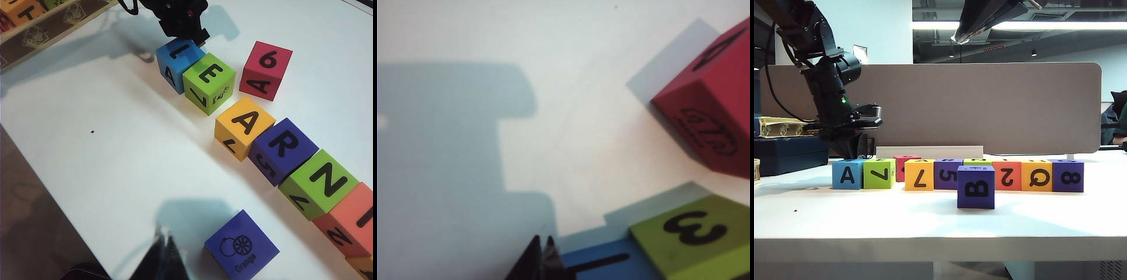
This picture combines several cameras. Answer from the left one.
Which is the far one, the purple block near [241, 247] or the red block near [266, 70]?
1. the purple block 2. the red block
2

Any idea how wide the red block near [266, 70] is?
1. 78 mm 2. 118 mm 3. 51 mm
3

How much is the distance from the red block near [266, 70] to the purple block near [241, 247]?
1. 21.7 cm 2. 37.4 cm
1

